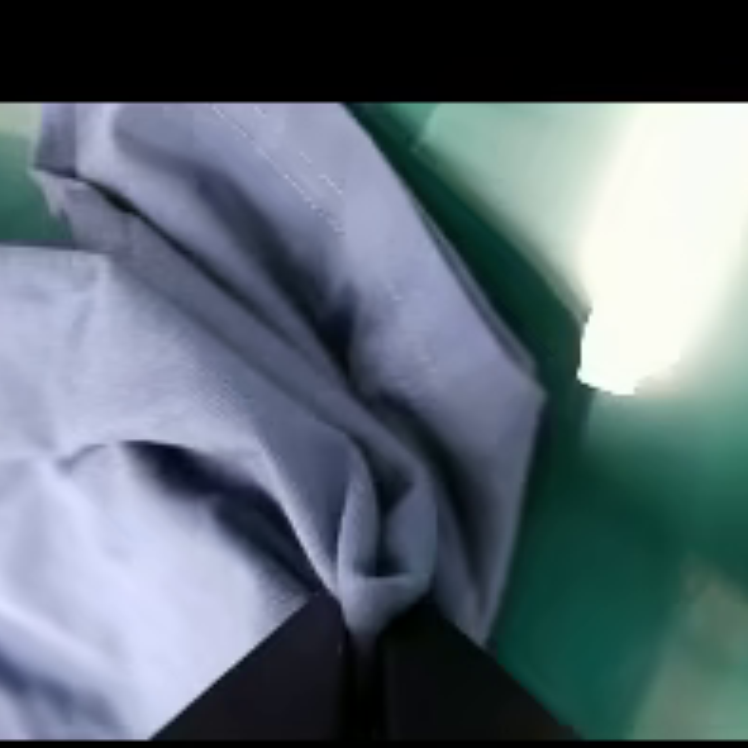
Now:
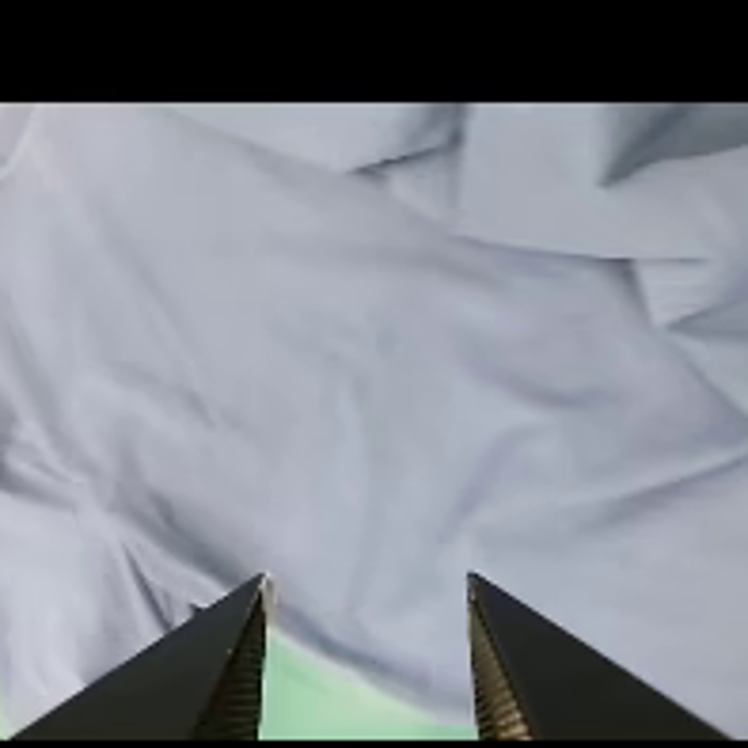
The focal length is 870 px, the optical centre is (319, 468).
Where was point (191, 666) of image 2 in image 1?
on the gripper
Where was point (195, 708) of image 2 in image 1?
on the gripper
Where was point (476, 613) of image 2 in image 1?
on the gripper
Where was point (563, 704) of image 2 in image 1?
on the gripper
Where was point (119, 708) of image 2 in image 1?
on the gripper
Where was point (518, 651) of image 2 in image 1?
on the gripper
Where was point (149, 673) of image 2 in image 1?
on the gripper
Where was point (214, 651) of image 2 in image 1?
on the gripper
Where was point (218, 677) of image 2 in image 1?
on the gripper
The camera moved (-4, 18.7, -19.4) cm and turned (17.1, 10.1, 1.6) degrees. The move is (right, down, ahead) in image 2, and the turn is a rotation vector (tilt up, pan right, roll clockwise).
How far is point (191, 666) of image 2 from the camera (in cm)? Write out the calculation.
Match in image 1: it moves with the camera, so can't triangulate
Depth by eye ≈ 12.5 cm
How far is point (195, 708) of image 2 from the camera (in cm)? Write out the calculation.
Match in image 1: it moves with the camera, so can't triangulate
Depth by eye ≈ 11.9 cm
